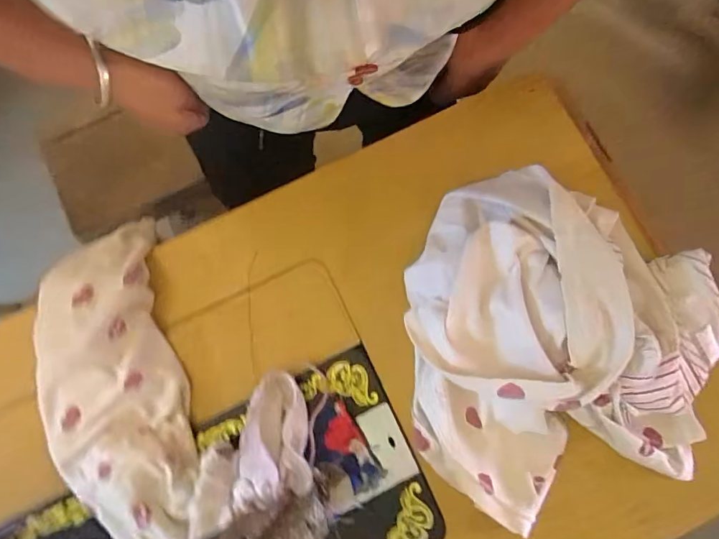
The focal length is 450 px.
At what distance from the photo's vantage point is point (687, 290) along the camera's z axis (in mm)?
349

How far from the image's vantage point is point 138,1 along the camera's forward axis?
7.60 inches

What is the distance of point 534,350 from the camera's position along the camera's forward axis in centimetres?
33.4

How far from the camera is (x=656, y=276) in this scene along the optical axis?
36.1 centimetres

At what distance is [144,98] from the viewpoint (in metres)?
0.377

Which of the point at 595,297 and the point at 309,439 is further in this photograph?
the point at 309,439

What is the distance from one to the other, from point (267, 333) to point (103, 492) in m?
0.173

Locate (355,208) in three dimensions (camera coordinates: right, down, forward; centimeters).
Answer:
(-0.2, -6.1, 44.8)

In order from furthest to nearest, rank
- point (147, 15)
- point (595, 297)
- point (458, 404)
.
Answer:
point (458, 404), point (595, 297), point (147, 15)

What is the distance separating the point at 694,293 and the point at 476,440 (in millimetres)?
219

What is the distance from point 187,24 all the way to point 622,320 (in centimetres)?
33.6

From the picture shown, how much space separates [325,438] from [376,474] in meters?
0.052

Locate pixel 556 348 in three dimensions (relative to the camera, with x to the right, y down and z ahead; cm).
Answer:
(15.3, 6.1, 33.3)

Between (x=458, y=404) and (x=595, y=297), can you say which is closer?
(x=595, y=297)

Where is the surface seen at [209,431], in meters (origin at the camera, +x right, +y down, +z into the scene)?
(-0.128, 0.141, 0.409)

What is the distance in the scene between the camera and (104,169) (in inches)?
31.13

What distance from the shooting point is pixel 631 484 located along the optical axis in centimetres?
35.0

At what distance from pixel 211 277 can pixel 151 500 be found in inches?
7.28

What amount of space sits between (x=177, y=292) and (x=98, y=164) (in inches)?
19.42

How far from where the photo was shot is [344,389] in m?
0.400

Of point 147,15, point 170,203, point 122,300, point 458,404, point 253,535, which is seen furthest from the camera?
point 170,203

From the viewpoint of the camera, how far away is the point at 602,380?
32.3cm

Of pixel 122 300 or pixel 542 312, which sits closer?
pixel 542 312
